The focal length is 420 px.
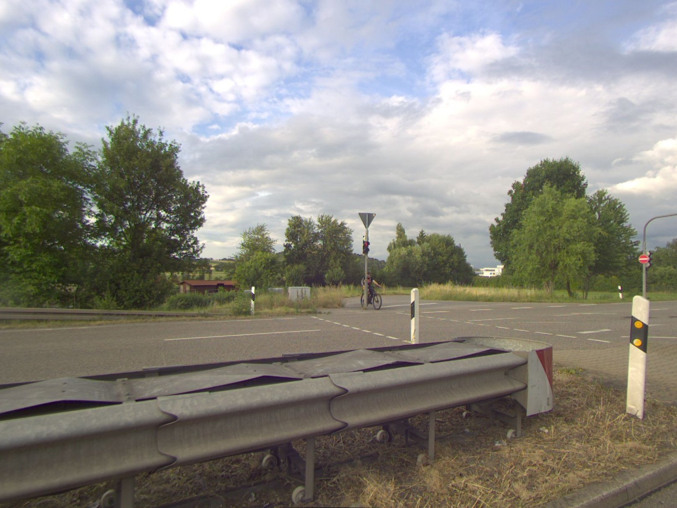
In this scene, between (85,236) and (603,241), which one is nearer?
(85,236)

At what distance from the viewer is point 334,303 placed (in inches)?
771

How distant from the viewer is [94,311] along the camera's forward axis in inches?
493

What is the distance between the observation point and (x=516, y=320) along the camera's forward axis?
12905 millimetres

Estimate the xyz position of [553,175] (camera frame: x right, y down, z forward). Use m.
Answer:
(19.44, -6.78, 38.06)

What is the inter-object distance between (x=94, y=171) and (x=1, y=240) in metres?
4.31

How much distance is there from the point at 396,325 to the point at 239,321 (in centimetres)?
466

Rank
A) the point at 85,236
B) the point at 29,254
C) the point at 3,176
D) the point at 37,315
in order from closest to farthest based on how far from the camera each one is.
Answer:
the point at 37,315
the point at 3,176
the point at 29,254
the point at 85,236

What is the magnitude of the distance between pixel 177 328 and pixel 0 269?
1012 centimetres

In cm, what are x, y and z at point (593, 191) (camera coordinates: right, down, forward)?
(2218, -515, 3661)

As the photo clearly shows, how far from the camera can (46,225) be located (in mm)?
13828

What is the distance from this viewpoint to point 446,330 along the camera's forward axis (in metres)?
10.6

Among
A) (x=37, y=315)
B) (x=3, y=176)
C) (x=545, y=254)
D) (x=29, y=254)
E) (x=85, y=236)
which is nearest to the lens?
(x=37, y=315)

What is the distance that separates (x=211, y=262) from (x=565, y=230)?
53.2 metres

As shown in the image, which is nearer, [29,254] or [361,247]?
[29,254]

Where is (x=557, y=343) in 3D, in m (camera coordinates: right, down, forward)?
(4.48, 1.77, 8.57)

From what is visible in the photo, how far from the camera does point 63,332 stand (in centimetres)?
983

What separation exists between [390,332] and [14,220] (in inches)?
533

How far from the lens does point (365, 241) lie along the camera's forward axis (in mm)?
19320

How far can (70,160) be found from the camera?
46.0ft

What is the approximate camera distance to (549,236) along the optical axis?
3210 centimetres

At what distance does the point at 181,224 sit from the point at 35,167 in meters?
5.20

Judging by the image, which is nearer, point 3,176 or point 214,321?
point 214,321
